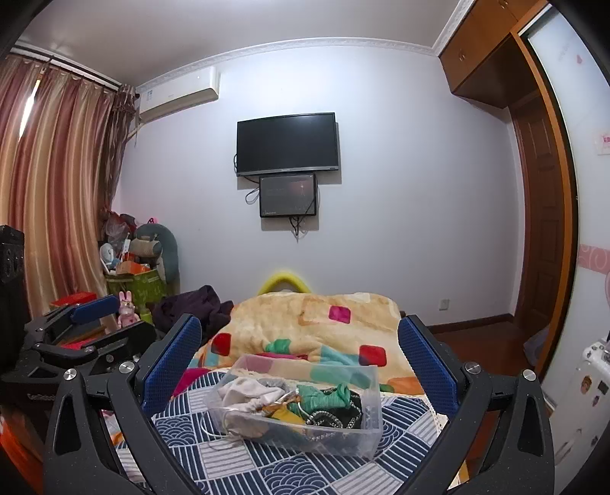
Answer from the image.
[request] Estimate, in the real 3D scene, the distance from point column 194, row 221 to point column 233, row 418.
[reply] 1.74 m
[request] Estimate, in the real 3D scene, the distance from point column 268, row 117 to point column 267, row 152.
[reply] 0.28 m
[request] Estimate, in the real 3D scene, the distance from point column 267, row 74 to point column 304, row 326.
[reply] 1.90 m
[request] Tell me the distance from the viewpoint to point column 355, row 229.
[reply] 1.63 m
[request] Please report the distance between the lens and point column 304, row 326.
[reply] 0.82 m
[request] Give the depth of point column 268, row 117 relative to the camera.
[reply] 1.52 m
